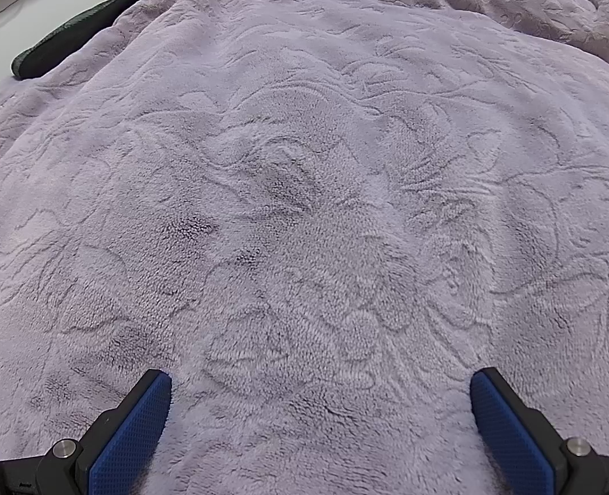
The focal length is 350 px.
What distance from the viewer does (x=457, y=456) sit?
0.076m

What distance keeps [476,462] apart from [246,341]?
0.074 meters

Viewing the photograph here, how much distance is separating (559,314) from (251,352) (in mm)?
94

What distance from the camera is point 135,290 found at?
10.2 cm

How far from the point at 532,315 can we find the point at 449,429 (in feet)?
0.141

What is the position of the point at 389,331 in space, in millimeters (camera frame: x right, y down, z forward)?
(24, 24, 95)

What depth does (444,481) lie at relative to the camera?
7.0cm

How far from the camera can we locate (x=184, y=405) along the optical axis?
0.303 feet

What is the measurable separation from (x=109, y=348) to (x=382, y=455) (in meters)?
0.087

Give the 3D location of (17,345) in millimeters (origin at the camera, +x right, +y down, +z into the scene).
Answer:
(-108, 34, 95)

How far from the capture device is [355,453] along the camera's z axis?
0.078 m

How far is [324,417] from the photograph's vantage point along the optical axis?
8.4 centimetres

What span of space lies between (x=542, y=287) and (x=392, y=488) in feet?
0.244

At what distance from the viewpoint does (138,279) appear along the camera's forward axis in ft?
0.349

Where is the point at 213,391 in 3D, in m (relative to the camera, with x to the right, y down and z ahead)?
(-0.026, 0.041, 0.092)

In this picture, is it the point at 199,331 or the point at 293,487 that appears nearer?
the point at 293,487

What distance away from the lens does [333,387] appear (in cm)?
8.8

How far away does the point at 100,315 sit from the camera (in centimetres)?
9.5
